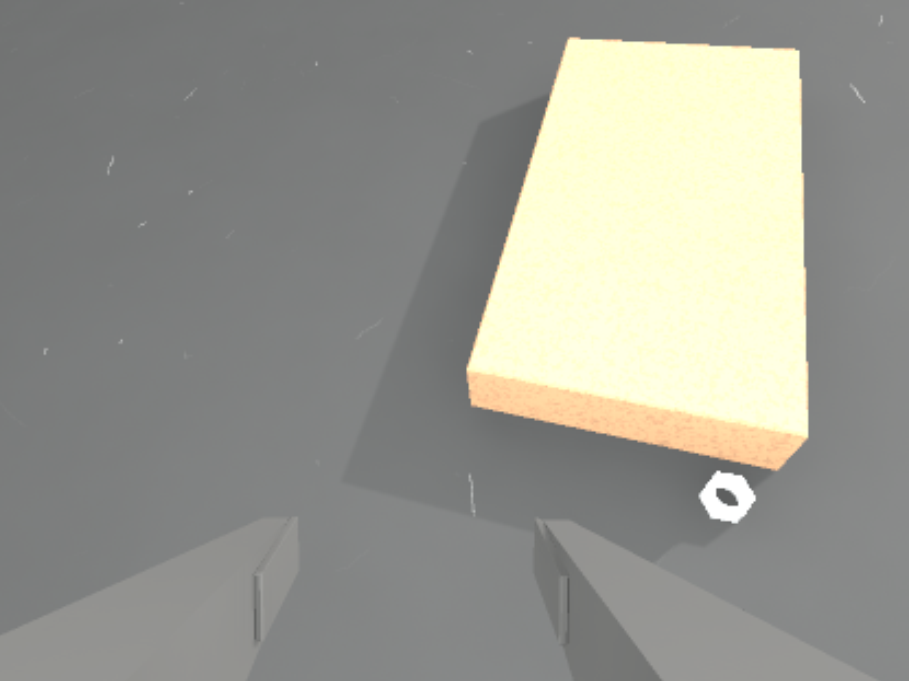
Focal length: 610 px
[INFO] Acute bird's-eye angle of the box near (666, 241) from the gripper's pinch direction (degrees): 74°
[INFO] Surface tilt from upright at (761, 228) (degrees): 90°
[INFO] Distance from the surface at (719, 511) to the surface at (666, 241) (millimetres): 94 millimeters
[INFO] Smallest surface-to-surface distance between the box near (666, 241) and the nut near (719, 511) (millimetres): 7 millimeters
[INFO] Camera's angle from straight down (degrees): 34°
